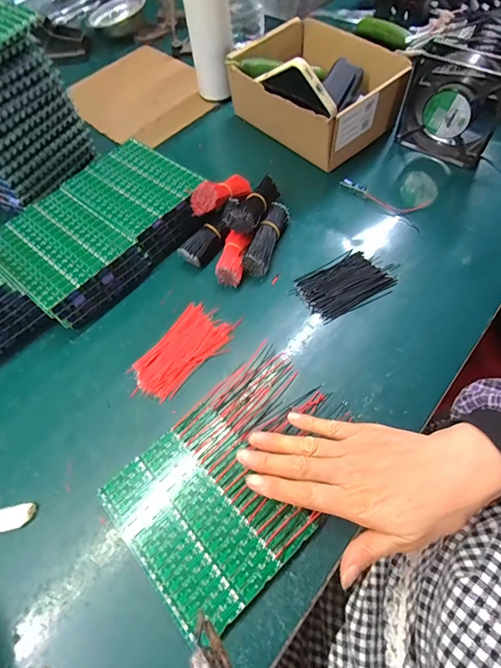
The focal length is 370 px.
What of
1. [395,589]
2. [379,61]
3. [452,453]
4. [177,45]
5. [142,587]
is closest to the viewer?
[452,453]

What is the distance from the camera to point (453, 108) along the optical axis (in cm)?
48.1

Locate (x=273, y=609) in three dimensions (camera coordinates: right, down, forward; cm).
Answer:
(1.8, 21.4, 29.0)

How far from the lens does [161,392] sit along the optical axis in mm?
387

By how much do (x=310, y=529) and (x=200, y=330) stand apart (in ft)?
0.74

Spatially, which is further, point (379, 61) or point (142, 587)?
point (379, 61)

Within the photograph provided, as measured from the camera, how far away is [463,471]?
0.27m

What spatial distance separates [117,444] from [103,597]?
12.2 cm

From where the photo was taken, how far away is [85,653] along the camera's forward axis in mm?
282

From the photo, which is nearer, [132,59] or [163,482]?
[163,482]

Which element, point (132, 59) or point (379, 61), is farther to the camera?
point (132, 59)

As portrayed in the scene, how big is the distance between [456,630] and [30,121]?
657mm

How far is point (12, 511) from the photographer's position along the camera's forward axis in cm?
33.3

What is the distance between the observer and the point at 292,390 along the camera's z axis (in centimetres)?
38.0

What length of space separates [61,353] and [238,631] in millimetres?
316

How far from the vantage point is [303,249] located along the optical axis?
0.48 metres

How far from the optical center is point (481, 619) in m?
0.24

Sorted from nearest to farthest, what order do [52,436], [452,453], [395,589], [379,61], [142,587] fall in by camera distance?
[452,453] < [142,587] < [395,589] < [52,436] < [379,61]

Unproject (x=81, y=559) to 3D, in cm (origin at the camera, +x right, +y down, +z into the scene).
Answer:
(-14.3, 19.0, 31.5)

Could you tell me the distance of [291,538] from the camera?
30.3 centimetres

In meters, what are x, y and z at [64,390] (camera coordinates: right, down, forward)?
(-0.196, 0.060, 0.394)

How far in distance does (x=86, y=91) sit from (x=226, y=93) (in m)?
0.31

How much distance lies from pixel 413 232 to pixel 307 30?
15.23 inches
